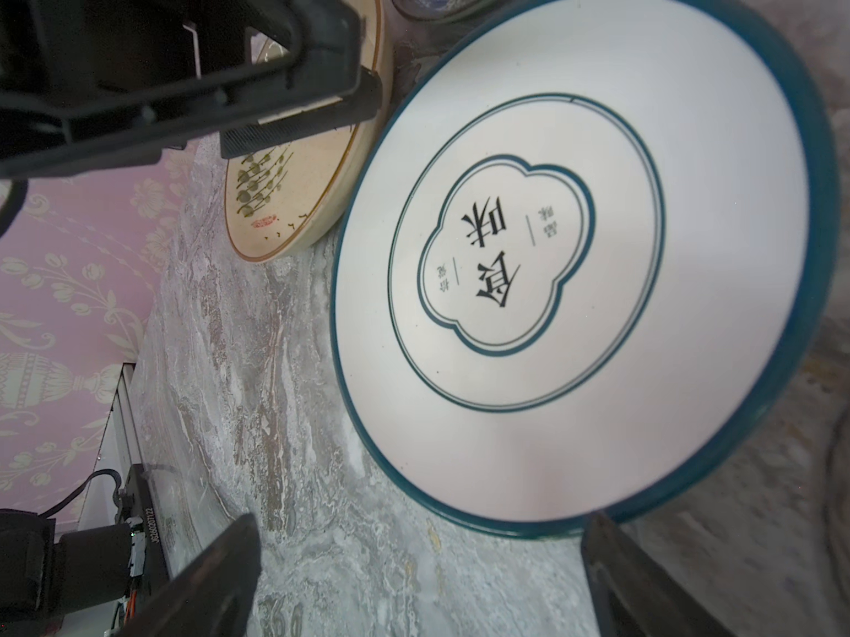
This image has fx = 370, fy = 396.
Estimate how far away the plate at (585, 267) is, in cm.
13.3
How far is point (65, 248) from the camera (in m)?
0.49
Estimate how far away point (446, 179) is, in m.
0.17
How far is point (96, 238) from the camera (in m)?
0.51
